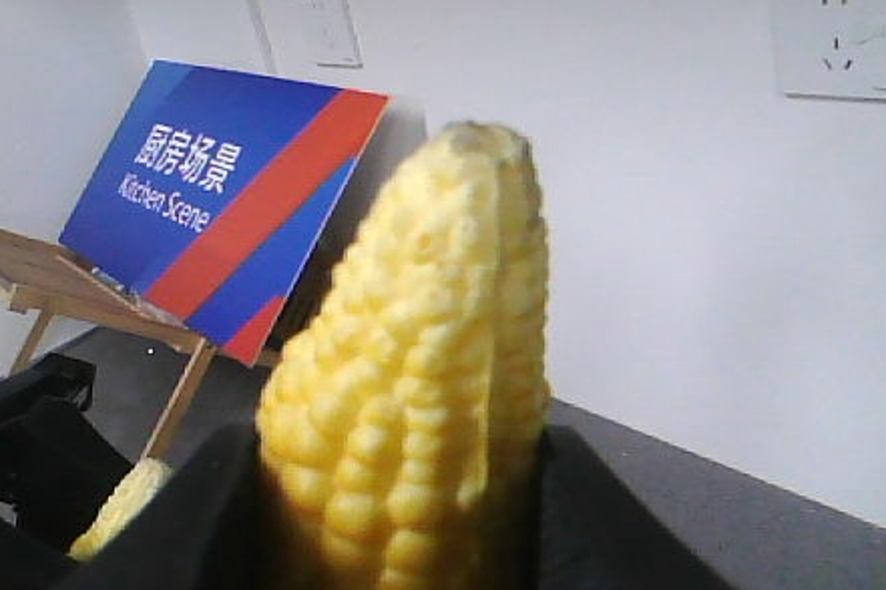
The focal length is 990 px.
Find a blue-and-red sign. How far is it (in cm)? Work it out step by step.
Position in the image: (222, 175)
Endpoints: (155, 303), (271, 78)
Size in the image = √((271 - 155)² + (303 - 78)²) = 253 px
True size ≈ 28.8 cm
Depth = focal length × true size / size in the image = 990 × 28.8 / 253 = 112.7 cm
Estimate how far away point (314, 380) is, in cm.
10.5
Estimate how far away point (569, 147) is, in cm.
86.6
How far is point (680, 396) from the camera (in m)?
0.903
